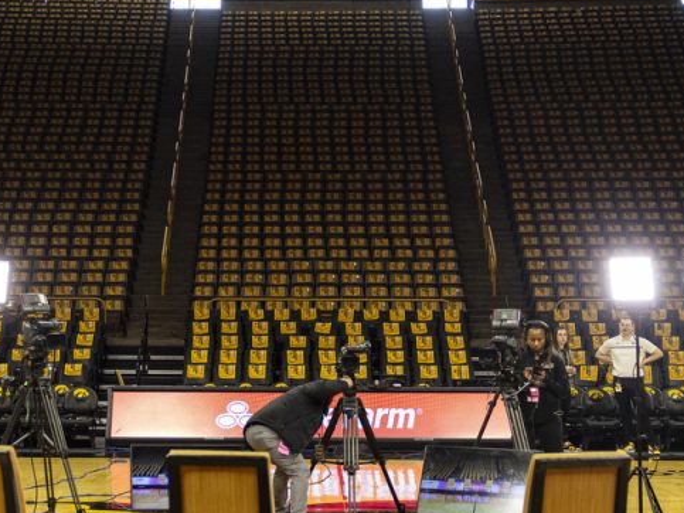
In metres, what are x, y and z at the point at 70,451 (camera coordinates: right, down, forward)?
(-3.06, 2.19, 12.92)

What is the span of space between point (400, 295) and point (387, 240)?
1405mm

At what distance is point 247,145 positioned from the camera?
18780mm

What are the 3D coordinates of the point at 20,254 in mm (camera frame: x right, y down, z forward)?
(-4471, -31, 15867)

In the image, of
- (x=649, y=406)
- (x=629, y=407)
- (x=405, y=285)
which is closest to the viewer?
(x=629, y=407)

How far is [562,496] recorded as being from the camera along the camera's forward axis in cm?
420

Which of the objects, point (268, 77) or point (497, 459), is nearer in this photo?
point (497, 459)

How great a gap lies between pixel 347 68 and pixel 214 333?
7.84 metres

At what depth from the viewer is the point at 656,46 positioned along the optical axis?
21385mm

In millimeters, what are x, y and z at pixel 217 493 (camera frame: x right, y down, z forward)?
(-455, 861, 4206)

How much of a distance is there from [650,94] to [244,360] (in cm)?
956

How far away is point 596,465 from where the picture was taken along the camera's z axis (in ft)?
13.9

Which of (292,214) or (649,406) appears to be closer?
(649,406)

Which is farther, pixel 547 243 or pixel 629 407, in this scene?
pixel 547 243

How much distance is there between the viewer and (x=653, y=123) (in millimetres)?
19143

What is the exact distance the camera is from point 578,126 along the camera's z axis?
19163mm

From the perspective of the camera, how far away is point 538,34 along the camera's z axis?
72.6 feet

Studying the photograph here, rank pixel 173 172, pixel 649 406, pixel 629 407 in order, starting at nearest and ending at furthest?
pixel 629 407 → pixel 649 406 → pixel 173 172

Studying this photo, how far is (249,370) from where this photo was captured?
1395 centimetres

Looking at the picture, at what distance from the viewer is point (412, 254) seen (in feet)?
52.7

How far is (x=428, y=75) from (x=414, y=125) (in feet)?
7.18

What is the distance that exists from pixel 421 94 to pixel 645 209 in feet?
15.5

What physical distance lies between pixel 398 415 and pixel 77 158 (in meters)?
9.48
